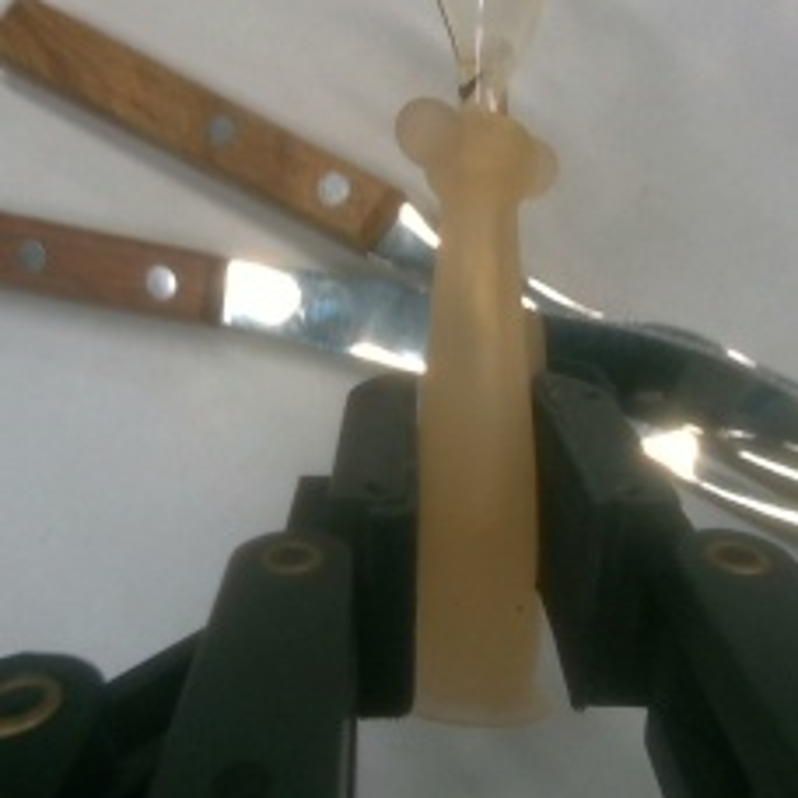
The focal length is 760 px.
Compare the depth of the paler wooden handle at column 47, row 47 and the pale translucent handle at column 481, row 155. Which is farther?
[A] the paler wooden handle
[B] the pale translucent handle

A

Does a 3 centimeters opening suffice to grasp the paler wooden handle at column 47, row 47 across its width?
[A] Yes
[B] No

A

